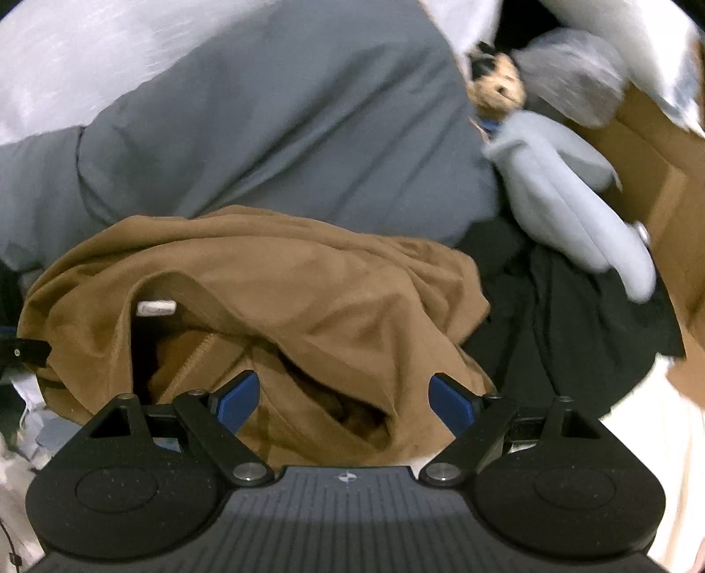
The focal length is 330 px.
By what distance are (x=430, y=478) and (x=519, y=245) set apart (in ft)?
1.15

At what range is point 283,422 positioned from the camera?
0.16 metres

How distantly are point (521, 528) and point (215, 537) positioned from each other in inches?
1.89

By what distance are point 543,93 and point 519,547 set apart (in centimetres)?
54.4

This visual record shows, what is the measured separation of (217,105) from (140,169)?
0.380 ft

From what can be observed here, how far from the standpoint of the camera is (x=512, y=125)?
343 mm

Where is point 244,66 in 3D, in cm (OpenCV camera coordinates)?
(-12.7, -27.0, 29.5)

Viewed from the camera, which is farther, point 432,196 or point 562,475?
point 432,196

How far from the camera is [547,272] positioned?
307 millimetres

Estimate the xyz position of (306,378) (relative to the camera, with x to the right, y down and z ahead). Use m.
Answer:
(-0.027, 0.044, 0.185)

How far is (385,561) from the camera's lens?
0.04 meters

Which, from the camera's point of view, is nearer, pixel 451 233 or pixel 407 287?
pixel 407 287

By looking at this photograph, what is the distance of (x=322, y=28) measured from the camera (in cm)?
28.8

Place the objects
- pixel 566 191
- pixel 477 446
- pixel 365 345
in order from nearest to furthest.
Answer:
pixel 477 446
pixel 365 345
pixel 566 191

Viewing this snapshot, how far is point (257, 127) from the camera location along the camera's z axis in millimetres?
311

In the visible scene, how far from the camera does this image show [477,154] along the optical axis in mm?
356

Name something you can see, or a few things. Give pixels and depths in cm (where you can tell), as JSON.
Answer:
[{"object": "brown garment", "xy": [308, 282]}, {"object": "black garment", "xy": [564, 317], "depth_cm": 27.3}, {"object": "pale blue neck pillow", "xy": [573, 194], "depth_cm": 27.2}, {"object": "small plush toy", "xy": [495, 90], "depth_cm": 36.5}, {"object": "white label", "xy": [155, 308]}]

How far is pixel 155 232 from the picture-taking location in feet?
0.69
